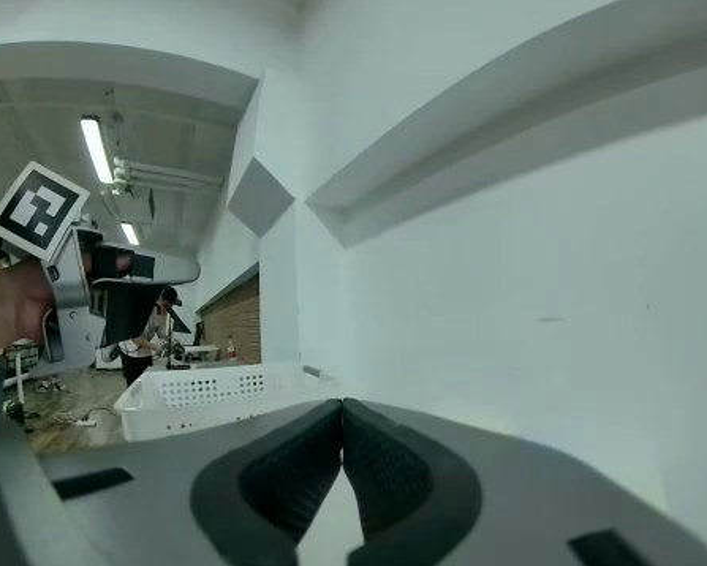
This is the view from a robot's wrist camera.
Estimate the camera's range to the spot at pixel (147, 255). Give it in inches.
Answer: I'd say 6.7 inches.
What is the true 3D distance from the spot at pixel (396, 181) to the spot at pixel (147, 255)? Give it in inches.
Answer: I'd say 25.4 inches.
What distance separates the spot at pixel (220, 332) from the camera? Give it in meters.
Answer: Estimated at 2.615 meters.
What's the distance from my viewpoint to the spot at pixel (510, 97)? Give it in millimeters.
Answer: Estimated at 363 millimeters.
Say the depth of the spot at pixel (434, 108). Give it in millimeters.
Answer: Close to 410 millimeters.
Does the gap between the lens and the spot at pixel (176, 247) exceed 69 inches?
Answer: yes
